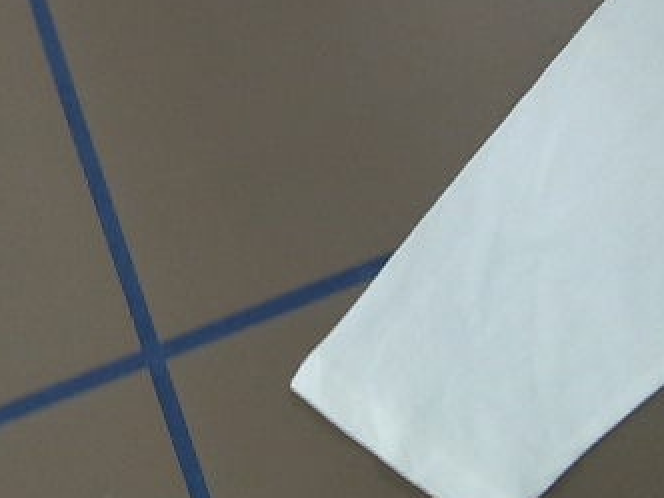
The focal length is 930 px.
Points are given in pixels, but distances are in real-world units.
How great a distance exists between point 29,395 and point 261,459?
128 mm

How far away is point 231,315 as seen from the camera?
0.486m

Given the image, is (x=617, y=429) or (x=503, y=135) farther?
(x=503, y=135)

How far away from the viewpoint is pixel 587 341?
0.474m

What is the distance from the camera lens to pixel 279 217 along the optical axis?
498mm

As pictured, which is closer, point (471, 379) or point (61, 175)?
point (471, 379)

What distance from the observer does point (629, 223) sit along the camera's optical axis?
0.488 meters

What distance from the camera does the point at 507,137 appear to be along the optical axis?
0.502 metres

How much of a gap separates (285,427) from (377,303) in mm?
80

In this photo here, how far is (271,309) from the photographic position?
0.486m

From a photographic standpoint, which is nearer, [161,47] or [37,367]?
[37,367]

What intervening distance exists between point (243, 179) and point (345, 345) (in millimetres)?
106

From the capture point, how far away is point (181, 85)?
52.0 cm

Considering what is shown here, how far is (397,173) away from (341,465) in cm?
15.6

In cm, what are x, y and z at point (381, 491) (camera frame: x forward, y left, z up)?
(46.1, -2.4, -12.1)

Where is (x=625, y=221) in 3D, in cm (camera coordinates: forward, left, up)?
(48.8, -15.0, 1.4)

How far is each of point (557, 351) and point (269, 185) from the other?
0.173 meters

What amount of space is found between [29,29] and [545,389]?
34.8 cm

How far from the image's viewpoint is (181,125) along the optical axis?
0.514 meters

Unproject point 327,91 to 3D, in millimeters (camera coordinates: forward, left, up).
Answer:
(514, 3, 86)

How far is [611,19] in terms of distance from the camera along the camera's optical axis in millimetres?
516
